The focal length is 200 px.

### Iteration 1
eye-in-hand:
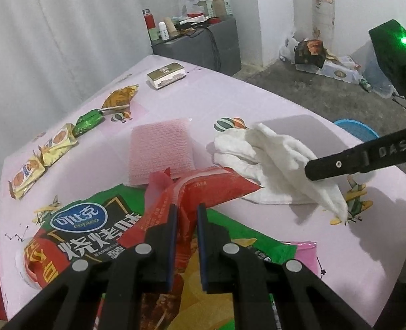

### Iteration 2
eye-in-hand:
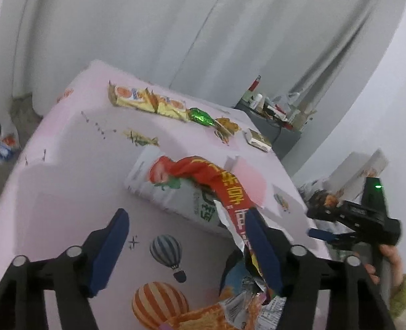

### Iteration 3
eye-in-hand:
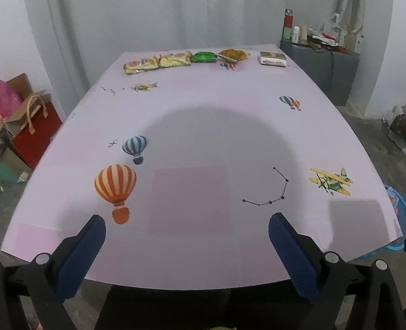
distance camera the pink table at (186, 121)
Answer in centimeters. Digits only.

33.2

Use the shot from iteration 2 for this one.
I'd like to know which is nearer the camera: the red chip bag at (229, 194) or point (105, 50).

red chip bag at (229, 194)

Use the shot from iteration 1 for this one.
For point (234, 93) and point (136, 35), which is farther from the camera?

point (136, 35)

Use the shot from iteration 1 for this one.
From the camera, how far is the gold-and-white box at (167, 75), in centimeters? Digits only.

39.4

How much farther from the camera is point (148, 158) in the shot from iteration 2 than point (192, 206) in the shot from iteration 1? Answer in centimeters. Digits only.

9.9

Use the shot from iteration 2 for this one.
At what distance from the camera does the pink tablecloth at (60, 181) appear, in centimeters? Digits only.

20.2

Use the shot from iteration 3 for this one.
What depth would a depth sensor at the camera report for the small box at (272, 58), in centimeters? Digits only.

48.0

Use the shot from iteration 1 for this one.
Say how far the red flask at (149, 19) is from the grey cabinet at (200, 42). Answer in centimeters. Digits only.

31.6

